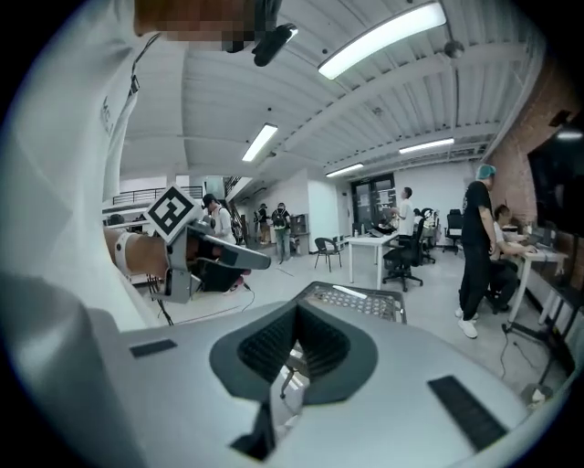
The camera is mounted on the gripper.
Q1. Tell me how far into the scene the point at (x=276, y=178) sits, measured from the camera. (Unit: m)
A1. Roughly 4.781 meters.

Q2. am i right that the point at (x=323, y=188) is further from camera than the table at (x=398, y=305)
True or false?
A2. True.

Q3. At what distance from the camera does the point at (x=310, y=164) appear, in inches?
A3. Roughly 157.0 inches.

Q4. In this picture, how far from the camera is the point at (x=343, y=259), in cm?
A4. Roughly 352.9 centimeters.

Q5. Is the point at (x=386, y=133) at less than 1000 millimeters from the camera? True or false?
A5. False.

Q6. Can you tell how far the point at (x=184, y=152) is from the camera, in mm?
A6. Roughly 2038 millimeters.

